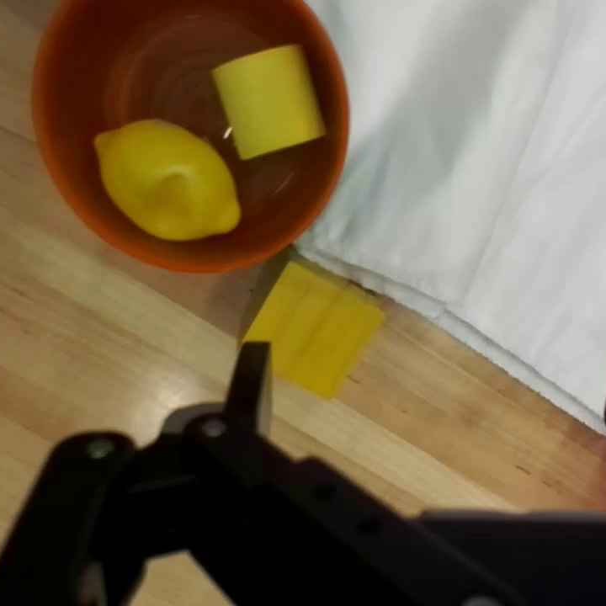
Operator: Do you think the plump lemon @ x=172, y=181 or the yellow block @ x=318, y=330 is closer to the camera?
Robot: The plump lemon.
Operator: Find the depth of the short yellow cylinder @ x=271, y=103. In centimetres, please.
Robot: 23.1 cm.
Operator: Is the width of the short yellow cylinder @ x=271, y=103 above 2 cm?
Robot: Yes.
